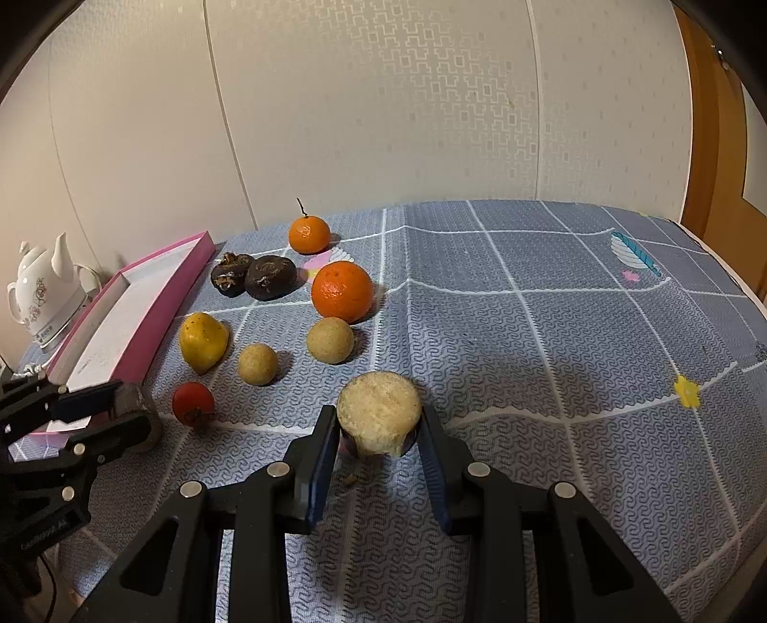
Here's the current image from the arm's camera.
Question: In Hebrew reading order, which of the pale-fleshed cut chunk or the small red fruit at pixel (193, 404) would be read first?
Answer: the pale-fleshed cut chunk

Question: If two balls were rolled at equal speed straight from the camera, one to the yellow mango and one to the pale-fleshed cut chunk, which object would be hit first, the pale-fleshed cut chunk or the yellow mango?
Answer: the pale-fleshed cut chunk

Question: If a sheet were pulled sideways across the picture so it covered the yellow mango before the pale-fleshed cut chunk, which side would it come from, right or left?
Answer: left

